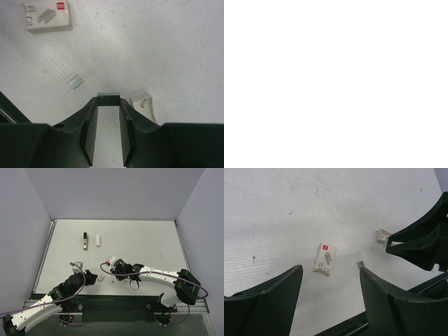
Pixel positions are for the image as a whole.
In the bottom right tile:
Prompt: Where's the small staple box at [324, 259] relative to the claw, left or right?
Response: left

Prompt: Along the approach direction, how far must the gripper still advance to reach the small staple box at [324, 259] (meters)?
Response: 0.065 meters

